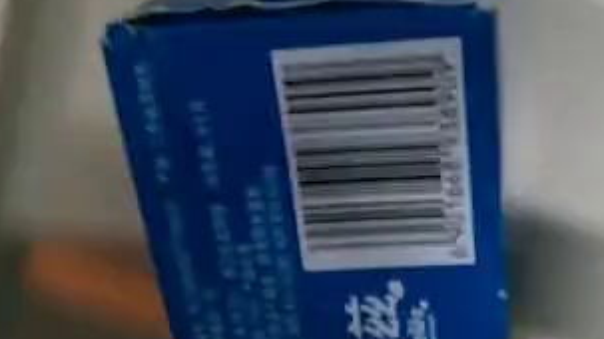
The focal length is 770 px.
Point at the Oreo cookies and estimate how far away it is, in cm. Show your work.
Position in the image: (323, 326)
Endpoints: (161, 290), (504, 276)
Size in pixels = sqrt((504 - 161)**2 + (290 - 276)**2) = 343 px
True size ~ 5.2 cm
Distance = focal length * true size / size in pixels = 770 * 5.2 / 343 = 11.7 cm
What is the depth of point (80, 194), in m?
0.185
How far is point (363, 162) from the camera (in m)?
0.108
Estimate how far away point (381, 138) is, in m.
0.106
